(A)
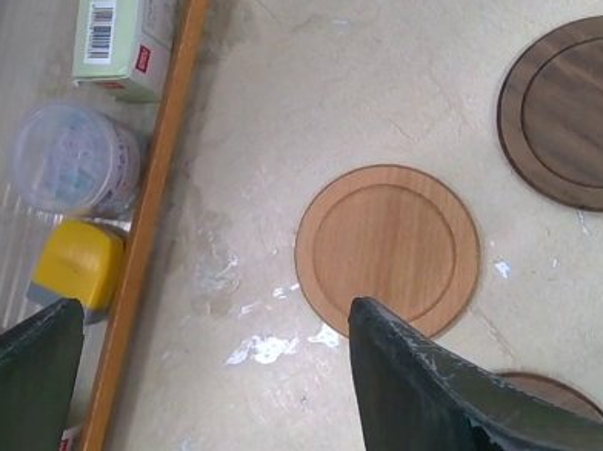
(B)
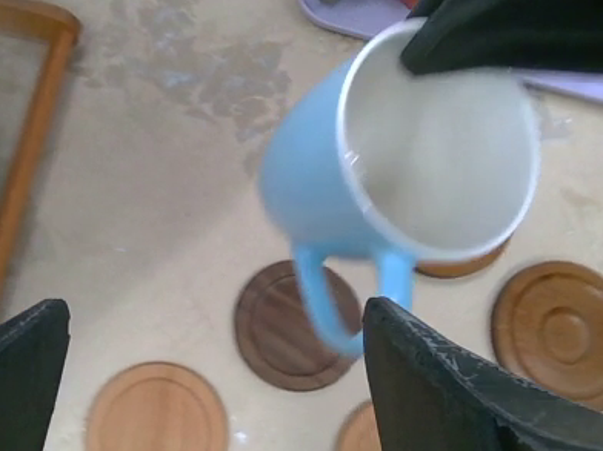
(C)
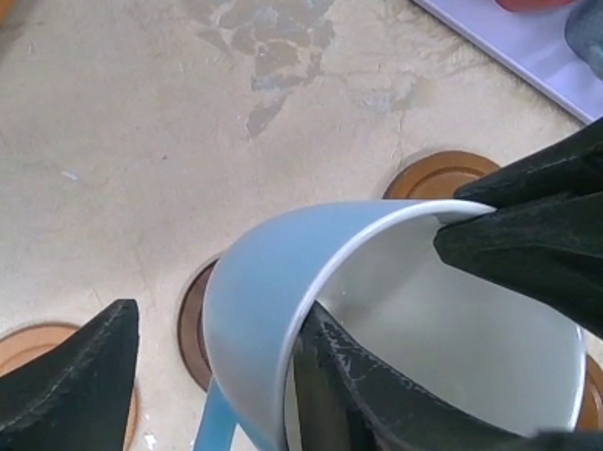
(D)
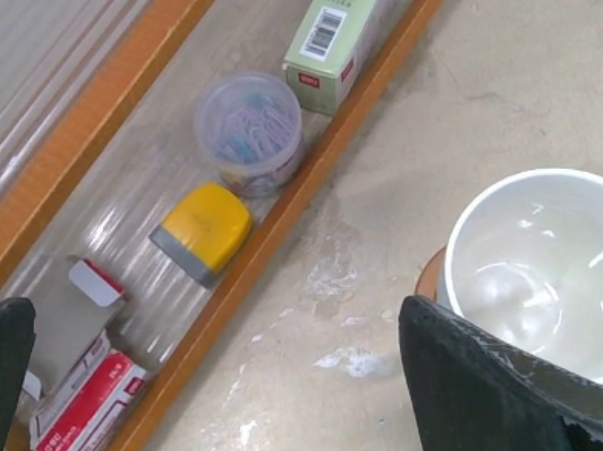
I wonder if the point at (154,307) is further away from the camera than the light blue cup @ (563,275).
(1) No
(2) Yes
(2)
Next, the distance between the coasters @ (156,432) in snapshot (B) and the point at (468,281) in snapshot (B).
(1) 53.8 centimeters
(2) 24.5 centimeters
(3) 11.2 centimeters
(2)
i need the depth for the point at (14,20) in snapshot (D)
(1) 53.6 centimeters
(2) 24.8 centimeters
(2)
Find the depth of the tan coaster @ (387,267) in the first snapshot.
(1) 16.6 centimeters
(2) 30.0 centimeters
(2)
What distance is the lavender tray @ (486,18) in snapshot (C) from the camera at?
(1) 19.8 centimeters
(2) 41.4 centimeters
(2)
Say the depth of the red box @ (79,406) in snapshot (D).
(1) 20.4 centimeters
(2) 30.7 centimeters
(2)
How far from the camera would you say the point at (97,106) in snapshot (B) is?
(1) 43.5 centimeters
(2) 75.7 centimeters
(1)
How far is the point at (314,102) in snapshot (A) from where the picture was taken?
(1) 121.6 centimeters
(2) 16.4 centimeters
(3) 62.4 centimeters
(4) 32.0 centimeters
(4)
